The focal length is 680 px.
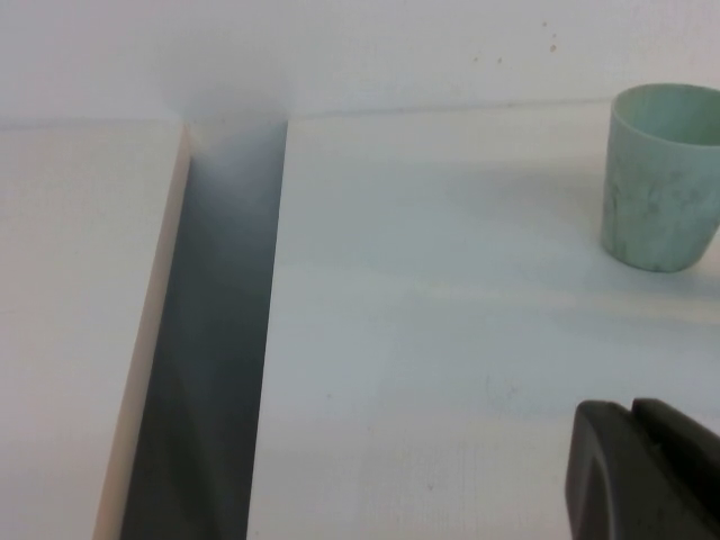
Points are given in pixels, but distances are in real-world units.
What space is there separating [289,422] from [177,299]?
1.387ft

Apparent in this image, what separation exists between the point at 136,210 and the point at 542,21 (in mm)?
348

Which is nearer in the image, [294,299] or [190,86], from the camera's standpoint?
[294,299]

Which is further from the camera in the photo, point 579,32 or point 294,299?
point 579,32

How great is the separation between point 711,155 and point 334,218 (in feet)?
0.744

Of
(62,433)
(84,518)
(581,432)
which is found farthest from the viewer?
(62,433)

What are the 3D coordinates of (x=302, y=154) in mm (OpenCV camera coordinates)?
(-42, -98, 534)

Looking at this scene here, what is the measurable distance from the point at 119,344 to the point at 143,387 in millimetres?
27

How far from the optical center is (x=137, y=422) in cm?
35.9

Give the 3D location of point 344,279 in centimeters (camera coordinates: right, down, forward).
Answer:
(-0.7, 0.0, 40.5)

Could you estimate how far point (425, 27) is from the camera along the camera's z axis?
1.789 feet

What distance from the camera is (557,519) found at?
0.905ft

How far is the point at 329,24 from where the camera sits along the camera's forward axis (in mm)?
541

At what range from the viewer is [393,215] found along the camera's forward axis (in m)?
0.460

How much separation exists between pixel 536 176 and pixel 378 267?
156 millimetres

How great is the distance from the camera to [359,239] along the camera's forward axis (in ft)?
1.442

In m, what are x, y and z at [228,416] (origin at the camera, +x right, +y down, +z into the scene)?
(-0.155, 0.168, 0.831)

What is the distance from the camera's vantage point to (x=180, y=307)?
0.718 meters

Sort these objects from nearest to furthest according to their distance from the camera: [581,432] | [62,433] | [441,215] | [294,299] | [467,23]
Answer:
1. [581,432]
2. [62,433]
3. [294,299]
4. [441,215]
5. [467,23]

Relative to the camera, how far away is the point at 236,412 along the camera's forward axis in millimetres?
828

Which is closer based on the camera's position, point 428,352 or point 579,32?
point 428,352

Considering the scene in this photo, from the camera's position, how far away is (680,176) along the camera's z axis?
0.348 m

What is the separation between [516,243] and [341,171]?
15.1cm
